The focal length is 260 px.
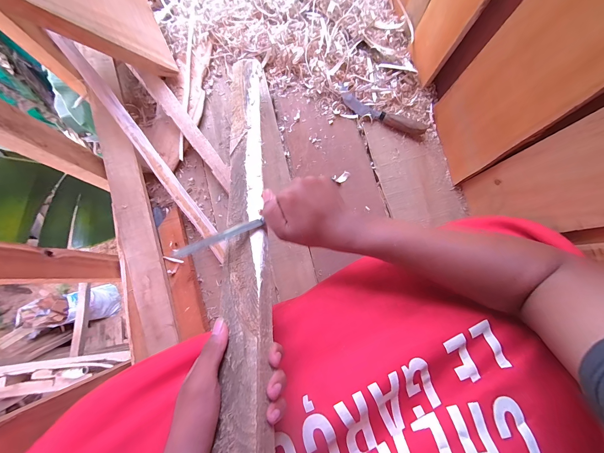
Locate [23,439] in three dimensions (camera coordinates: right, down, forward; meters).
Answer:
(-0.315, 0.241, 0.298)

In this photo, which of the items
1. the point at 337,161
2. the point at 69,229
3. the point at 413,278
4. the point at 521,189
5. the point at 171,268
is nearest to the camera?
the point at 413,278

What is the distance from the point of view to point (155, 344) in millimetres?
460

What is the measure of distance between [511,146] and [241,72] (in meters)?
0.488

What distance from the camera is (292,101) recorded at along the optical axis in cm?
60.2

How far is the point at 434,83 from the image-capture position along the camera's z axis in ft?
1.876

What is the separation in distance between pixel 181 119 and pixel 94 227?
2.259 ft

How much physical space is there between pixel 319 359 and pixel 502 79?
0.485 metres

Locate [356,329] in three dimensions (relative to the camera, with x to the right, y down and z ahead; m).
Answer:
(0.071, 0.134, 0.343)

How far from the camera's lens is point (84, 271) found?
1.379 feet

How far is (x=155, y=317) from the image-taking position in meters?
0.465

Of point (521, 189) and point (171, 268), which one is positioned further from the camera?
point (171, 268)

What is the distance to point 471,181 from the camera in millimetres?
514

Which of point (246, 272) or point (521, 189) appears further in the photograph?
point (521, 189)

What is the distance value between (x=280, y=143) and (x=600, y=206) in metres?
0.506

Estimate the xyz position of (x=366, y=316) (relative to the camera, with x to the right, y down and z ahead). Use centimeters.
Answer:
(8.6, 11.9, 35.0)

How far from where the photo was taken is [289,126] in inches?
23.27

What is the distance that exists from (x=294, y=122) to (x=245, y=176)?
27.6cm

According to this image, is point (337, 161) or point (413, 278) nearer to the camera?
point (413, 278)

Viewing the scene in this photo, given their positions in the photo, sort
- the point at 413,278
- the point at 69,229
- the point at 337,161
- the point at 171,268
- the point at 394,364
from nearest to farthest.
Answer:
the point at 394,364 → the point at 413,278 → the point at 171,268 → the point at 337,161 → the point at 69,229

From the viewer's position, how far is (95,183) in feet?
1.725

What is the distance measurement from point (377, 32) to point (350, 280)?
59.4 cm

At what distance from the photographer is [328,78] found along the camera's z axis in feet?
1.887
